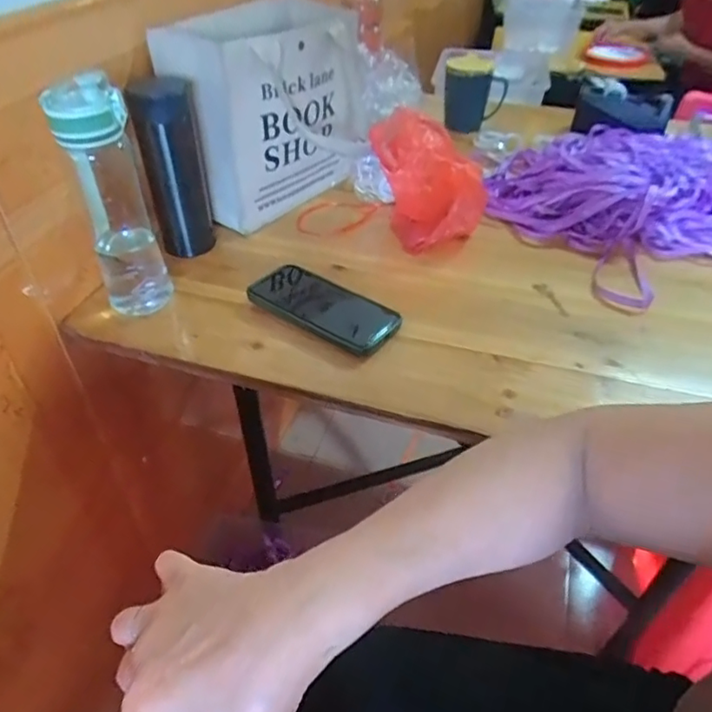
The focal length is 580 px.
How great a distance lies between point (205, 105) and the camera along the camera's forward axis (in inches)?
26.48

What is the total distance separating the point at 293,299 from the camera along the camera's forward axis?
85.7cm

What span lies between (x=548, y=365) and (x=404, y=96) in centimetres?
69.0

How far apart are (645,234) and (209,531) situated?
909 millimetres

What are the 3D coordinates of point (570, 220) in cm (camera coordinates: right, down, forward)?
(27.5, -17.3, 73.9)

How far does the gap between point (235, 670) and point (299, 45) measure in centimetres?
66.1

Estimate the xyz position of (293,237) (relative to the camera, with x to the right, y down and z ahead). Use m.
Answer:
(-0.082, -0.155, 0.754)

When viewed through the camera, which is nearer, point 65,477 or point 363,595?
point 363,595

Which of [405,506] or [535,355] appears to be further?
[535,355]

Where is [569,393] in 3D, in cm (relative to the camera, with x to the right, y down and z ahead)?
(20.2, 3.6, 54.4)

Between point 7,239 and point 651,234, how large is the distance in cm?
72.9

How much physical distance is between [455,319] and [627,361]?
0.583ft

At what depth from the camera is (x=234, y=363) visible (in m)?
0.58

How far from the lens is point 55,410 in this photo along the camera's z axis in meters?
0.65

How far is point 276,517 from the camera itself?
3.732ft

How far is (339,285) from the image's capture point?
2.154 feet

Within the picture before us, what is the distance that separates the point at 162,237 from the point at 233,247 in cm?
8.7

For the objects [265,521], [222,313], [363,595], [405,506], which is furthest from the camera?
[265,521]

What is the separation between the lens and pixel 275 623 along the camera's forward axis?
0.905 feet

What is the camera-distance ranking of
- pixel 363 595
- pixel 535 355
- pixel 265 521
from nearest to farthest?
pixel 363 595
pixel 535 355
pixel 265 521

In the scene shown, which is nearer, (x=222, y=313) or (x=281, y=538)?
(x=222, y=313)

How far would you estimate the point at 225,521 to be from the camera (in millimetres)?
1138

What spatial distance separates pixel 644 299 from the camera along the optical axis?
2.098ft
